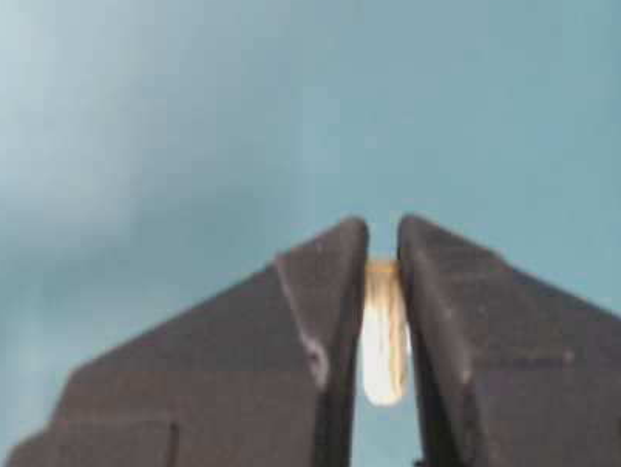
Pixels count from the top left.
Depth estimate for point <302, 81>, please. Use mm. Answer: 235
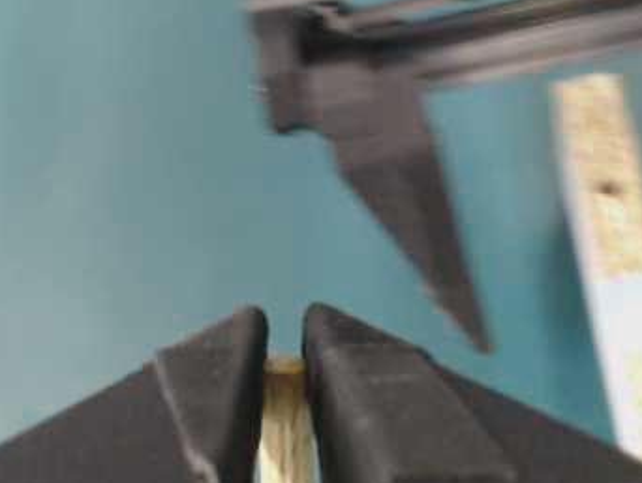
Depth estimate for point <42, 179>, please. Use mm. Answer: 420
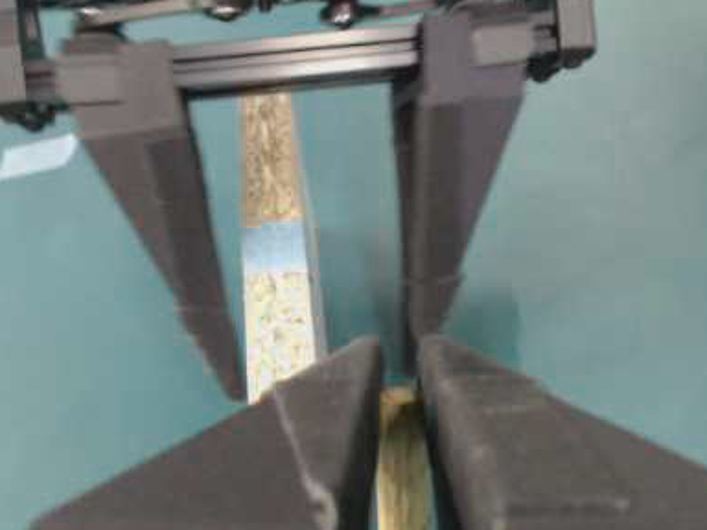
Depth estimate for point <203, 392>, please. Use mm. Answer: 344
